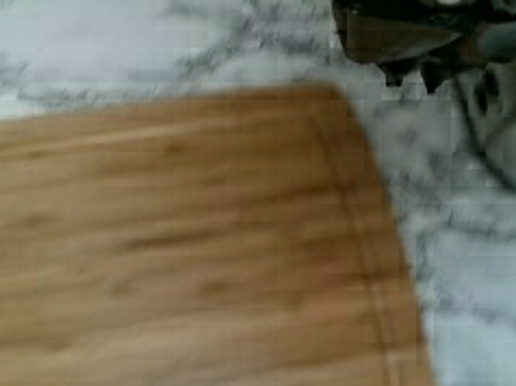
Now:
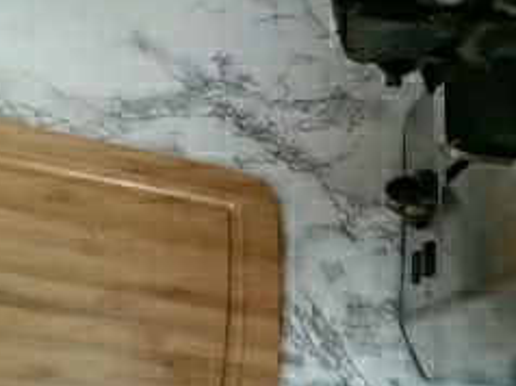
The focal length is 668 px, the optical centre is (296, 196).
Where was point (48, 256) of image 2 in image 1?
[184, 199]
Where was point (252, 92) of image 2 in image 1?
[287, 16]
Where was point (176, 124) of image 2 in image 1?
[237, 64]
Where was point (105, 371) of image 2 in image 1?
[263, 270]
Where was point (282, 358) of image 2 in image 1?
[394, 221]
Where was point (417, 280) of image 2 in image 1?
[484, 110]
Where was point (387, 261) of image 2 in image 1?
[450, 113]
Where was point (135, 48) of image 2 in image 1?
[179, 14]
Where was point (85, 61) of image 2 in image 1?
[142, 40]
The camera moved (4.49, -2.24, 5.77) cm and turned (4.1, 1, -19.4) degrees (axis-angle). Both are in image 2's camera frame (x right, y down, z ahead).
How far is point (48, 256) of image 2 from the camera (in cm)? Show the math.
Same point in image 1: (184, 199)
Lens distortion: small
With the camera's turn undone = (184, 199) rotated by (-4.1, -1, 19.4) degrees = (169, 207)
Parallax in x = 169 − 48 = 121 px
Pixels from centre = 169 − 296 = -127 px
Depth = (focal length × move right − pixels from centre × move ahead) ÷ parallax = (668 × 4.49 − (-127) × 5.77) ÷ 121 = (2999.32 − (-732.79)) ÷ 121 = 3732.11 ÷ 121 = 30.8 cm
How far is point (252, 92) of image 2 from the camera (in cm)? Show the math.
Same point in image 1: (287, 16)
Lens distortion: small
With the camera's turn undone = (287, 16) rotated by (-4.1, -1, 19.4) degrees = (327, 71)
Parallax in x = 327 − 252 = 75 px
Pixels from centre = 327 − 296 = 31 px
Depth = (focal length × move right − pixels from centre × move ahead) ÷ parallax = (668 × 4.49 − 31 × 5.77) ÷ 75 = (2999.32 − 178.87) ÷ 75 = 2820.45 ÷ 75 = 37.6 cm
